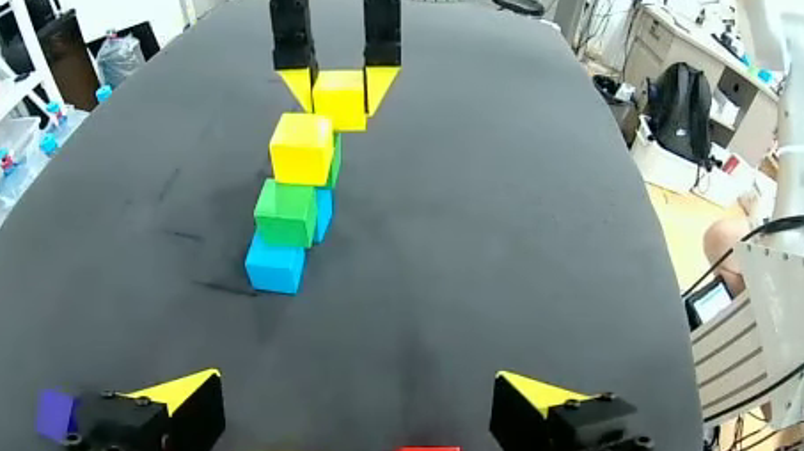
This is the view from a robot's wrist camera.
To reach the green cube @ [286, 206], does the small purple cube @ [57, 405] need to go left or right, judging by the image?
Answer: right
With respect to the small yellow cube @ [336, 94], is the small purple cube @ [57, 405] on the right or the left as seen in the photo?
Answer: left
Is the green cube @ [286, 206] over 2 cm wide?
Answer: yes
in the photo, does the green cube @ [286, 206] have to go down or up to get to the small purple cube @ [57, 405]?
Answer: down
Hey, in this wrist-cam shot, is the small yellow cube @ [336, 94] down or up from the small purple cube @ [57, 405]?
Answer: up
